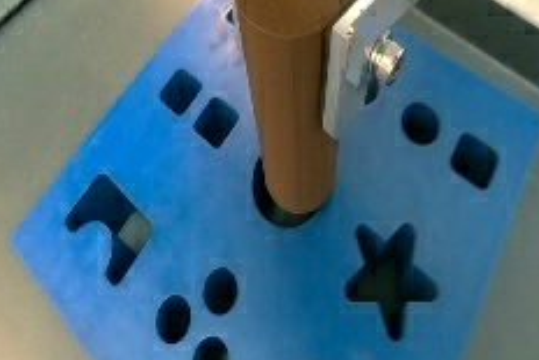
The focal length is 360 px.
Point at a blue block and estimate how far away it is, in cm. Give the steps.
Position in the image: (398, 226)
Opposite edges: (73, 159), (477, 308)
Apparent size = √((477 − 73)² + (308 − 159)²) = 431 px
Physical size ≈ 24.1 cm
Depth = focal length × physical size / apparent size = 360 × 24.1 / 431 = 20.1 cm
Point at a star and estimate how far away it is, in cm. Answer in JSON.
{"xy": [386, 277], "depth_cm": 22.9}
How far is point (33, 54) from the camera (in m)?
0.338
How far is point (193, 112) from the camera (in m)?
0.235
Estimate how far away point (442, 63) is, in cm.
23.1
